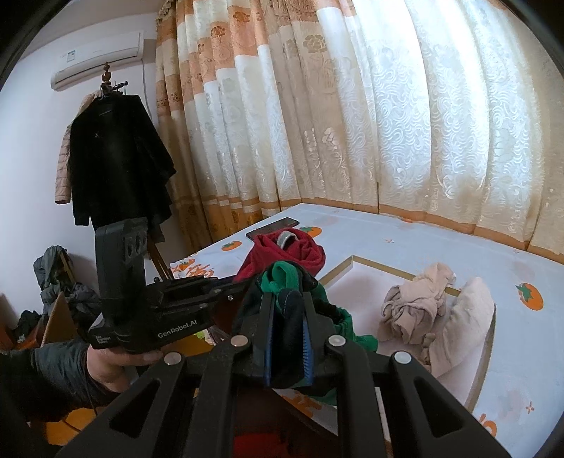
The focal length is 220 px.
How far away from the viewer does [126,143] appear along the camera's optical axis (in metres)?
0.869

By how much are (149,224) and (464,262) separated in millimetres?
1420

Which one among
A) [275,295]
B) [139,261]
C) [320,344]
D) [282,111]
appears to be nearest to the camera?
[320,344]

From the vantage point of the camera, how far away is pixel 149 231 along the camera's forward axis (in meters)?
1.191

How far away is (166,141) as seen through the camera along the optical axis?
129.0cm

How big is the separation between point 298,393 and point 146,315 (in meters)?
0.190

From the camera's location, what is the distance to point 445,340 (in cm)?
18.8

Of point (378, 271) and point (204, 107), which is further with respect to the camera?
point (204, 107)

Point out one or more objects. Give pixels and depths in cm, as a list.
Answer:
- white mat (356, 285): 37.5 cm

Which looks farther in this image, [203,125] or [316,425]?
[203,125]

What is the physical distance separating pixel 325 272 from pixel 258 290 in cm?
32.6

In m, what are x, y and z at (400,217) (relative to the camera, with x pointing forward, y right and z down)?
(0.589, 0.352, -0.078)

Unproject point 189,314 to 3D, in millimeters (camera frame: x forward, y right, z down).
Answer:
(148, -72, 55)

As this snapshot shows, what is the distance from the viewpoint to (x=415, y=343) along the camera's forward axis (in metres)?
0.225

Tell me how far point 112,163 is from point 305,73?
40.67 inches

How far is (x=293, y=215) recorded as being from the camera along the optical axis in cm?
76.1

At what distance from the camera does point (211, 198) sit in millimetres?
1361

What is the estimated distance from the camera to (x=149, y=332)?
0.421 ft
